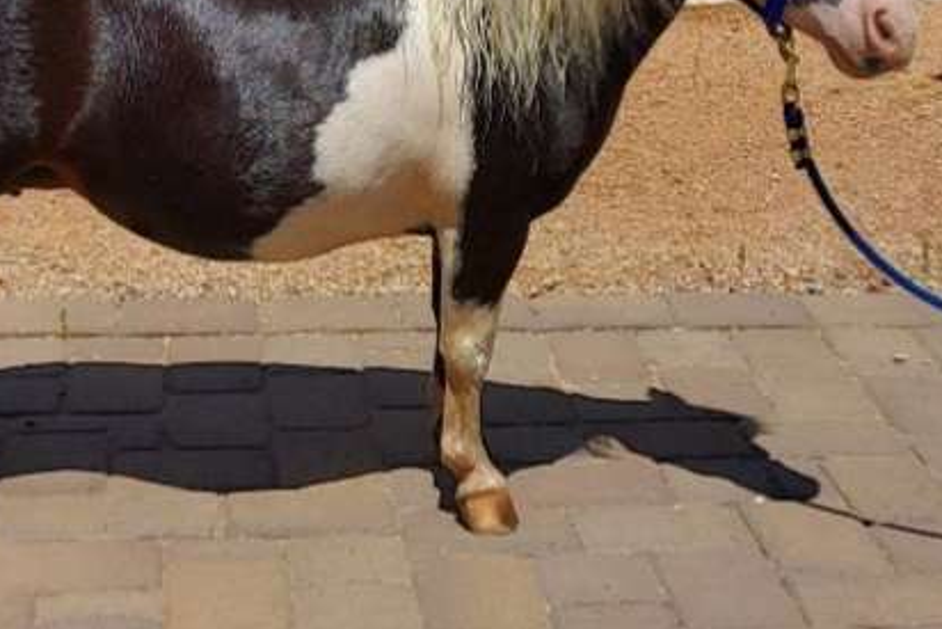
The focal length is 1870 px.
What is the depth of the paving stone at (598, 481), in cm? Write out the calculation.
Opposite edges: (511, 479), (666, 485)
True size ≈ 34.5 cm
Apparent size = √((666 − 511)² + (485 − 479)²) = 155 px
Depth = focal length × true size / apparent size = 1870 × 34.5 / 155 = 416.2 cm
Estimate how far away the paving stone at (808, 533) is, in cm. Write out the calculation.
Opposite edges: (750, 529), (882, 549)
True size ≈ 27.9 cm
Apparent size = √((882 − 750)² + (549 − 529)²) = 134 px
Depth = focal length × true size / apparent size = 1870 × 27.9 / 134 = 389.4 cm
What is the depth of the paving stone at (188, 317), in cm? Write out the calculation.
Opposite edges: (120, 317), (257, 317)
True size ≈ 37.0 cm
Apparent size = 257 − 120 = 137 px
Depth = focal length × true size / apparent size = 1870 × 37.0 / 137 = 505.0 cm
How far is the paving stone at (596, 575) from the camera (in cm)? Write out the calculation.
Opposite edges: (543, 580), (658, 577)
True size ≈ 23.3 cm
Apparent size = √((658 − 543)² + (580 − 577)²) = 115 px
Depth = focal length × true size / apparent size = 1870 × 23.3 / 115 = 378.9 cm
